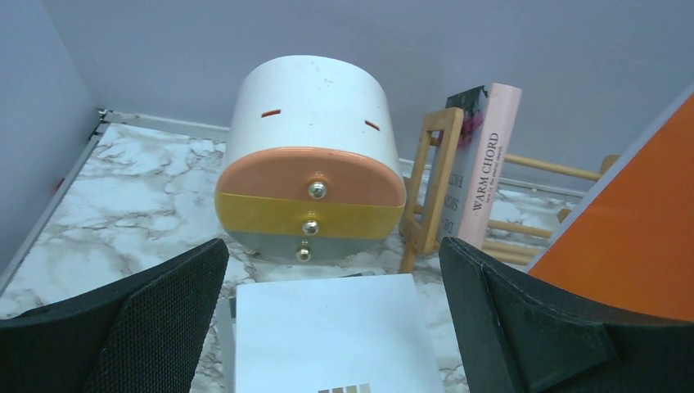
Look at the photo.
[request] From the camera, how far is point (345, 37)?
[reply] It's 52.8 centimetres away.
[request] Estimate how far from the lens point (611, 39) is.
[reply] The camera is 51.1 centimetres from point (611, 39).
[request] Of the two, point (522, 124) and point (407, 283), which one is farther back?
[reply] Point (522, 124) is the farther one.
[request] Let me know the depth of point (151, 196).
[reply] Somewhere near 56.6 centimetres.
